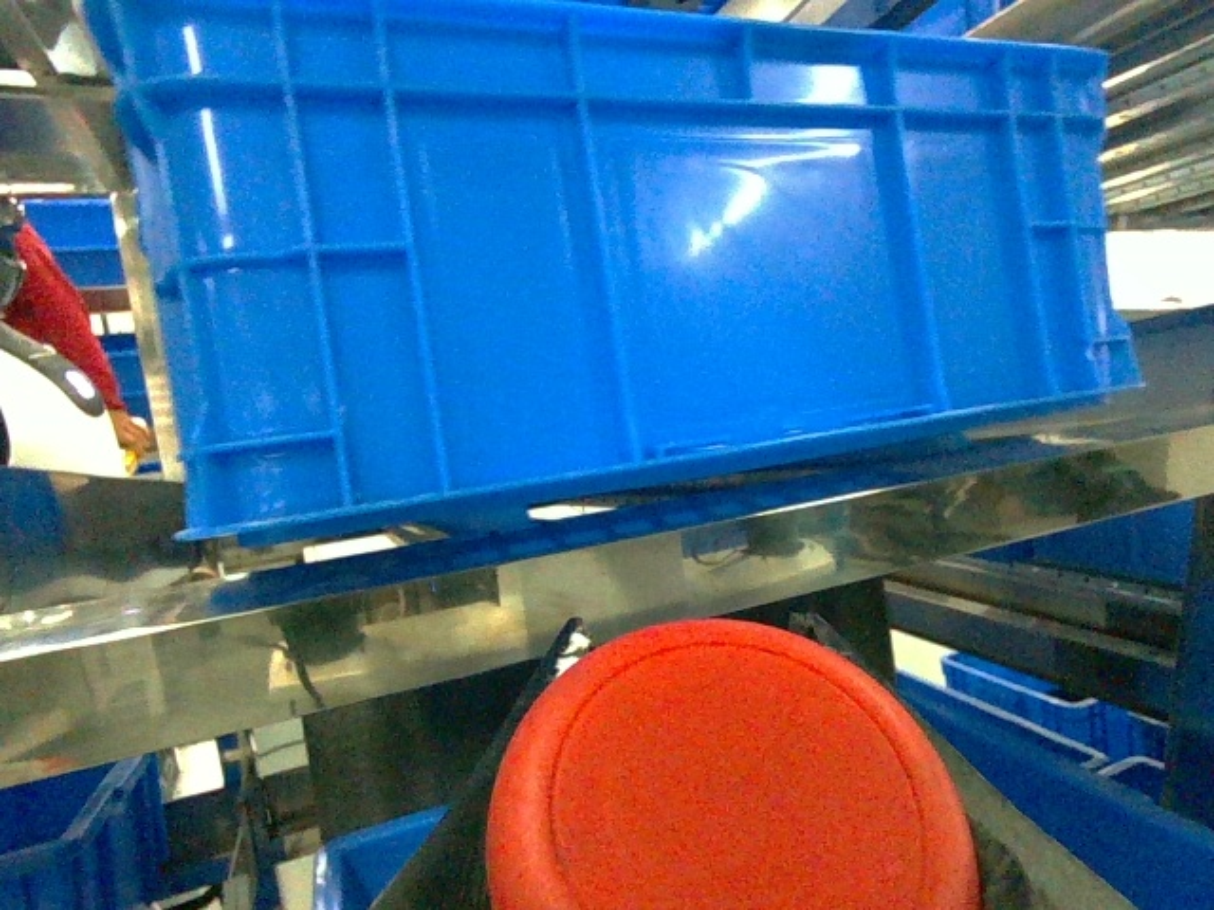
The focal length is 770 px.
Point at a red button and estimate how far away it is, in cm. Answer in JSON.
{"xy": [731, 778], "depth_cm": 6.5}
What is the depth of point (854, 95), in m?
0.288
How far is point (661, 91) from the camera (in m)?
0.260
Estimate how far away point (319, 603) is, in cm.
24.0
